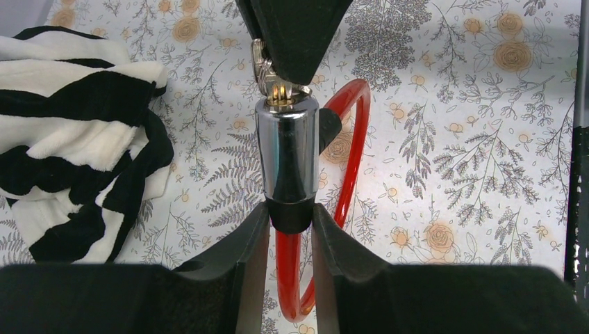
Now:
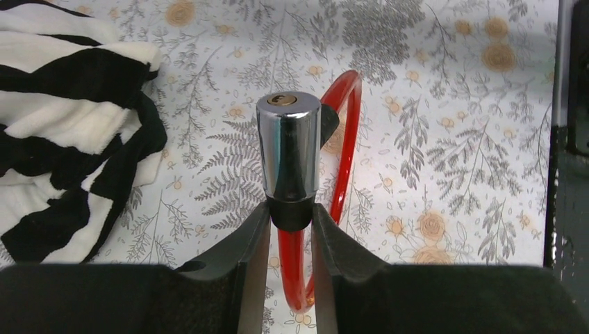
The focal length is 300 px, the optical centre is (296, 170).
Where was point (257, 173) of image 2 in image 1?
[260, 185]
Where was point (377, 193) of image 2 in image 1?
[381, 204]
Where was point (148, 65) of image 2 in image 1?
[153, 83]
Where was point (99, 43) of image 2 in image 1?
[111, 64]
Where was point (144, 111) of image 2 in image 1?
[150, 128]
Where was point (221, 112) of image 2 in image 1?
[225, 125]
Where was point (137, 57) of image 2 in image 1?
[143, 77]
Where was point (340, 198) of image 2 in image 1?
[343, 209]
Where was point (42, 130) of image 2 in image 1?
[59, 150]
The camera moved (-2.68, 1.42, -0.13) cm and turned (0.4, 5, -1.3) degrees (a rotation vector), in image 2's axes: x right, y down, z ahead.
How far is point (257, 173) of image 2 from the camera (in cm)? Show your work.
In image 1: (260, 185)
Lens distortion: small
Without the rotation = (260, 185) rotated by (-0.4, -5, 1.3) degrees = (233, 186)
Shift in x = 233 − 257 = -24 px
Pixels from centre = 233 − 296 = -63 px
Depth = (focal length × move right − pixels from centre × move ahead) ÷ shift = (300 × (-2.68) − (-63) × (-0.13)) ÷ (-24) = (-804 − 8.19) ÷ (-24) = -812.19 ÷ (-24) = 33.8 cm
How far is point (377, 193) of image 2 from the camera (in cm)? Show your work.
In image 1: (381, 204)
Lens distortion: small
Without the rotation = (381, 204) rotated by (-0.4, -5, 1.3) degrees = (353, 207)
Shift in x = 353 − 377 = -24 px
Pixels from centre = 353 − 296 = 57 px
Depth = (focal length × move right − pixels from centre × move ahead) ÷ shift = (300 × (-2.68) − 57 × (-0.13)) ÷ (-24) = (-804 − (-7.41)) ÷ (-24) = -796.59 ÷ (-24) = 33.2 cm
